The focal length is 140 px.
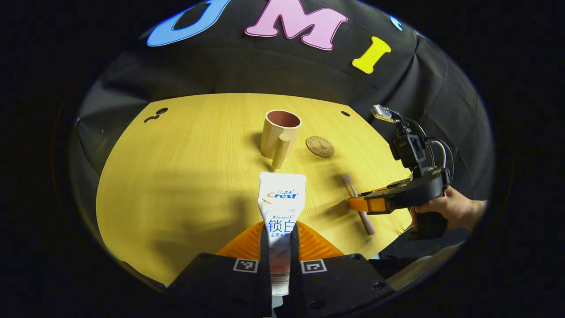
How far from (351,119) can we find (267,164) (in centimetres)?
54.2

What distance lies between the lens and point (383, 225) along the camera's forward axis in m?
0.254

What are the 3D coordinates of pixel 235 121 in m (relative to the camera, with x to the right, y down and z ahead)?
(-0.142, -0.144, 0.400)

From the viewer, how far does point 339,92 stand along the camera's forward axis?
2.066 ft

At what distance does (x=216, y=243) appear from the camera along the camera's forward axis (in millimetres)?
178

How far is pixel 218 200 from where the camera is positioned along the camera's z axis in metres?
0.232

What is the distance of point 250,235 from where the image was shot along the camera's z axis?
0.354 ft

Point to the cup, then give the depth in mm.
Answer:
[280,134], 264 mm

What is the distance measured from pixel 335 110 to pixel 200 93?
65.6 centimetres

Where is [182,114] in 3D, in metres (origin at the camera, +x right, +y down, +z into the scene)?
(-0.342, -0.190, 0.375)

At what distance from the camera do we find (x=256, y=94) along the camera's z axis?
0.569 meters

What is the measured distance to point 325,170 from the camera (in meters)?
0.343

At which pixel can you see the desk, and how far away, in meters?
(176,176), 0.236 meters

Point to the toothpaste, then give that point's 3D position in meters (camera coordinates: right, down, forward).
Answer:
[280, 206], at (-0.001, 0.047, 0.129)

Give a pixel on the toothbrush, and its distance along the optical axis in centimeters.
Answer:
(367,224), 24.4 centimeters

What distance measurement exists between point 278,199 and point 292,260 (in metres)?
0.069

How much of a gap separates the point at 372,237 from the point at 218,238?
316mm

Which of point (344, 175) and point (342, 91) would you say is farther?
point (342, 91)

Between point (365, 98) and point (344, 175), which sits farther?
point (365, 98)

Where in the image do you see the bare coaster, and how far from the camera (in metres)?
(320, 146), 0.400 metres

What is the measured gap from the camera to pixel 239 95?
1.748 feet

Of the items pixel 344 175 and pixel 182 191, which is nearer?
pixel 182 191
